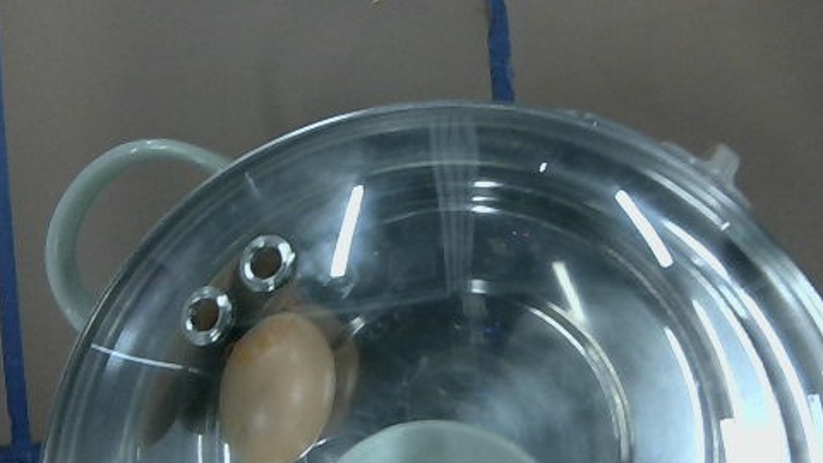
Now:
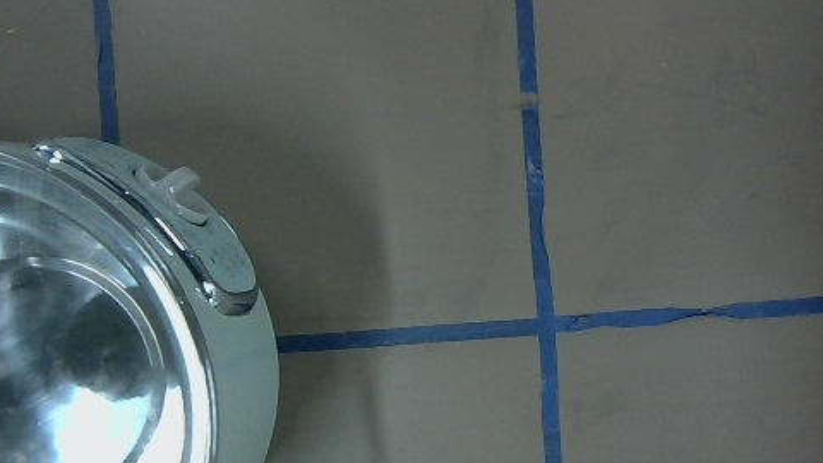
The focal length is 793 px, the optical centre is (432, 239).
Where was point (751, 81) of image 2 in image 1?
out of view
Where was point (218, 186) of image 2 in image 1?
hidden
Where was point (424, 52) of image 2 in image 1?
out of view
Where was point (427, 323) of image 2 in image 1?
out of view
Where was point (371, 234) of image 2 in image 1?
out of view
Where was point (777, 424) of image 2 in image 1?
out of view
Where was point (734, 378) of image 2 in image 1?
out of view
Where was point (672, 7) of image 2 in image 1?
out of view
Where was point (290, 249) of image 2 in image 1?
hidden
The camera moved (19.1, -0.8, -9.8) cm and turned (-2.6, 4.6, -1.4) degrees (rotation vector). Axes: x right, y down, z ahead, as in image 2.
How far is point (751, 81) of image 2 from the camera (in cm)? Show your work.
In image 1: out of view, so can't triangulate
Estimated depth ≈ 45.0 cm
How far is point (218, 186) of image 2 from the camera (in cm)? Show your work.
In image 1: hidden, so can't triangulate
Estimated depth ≈ 45.4 cm
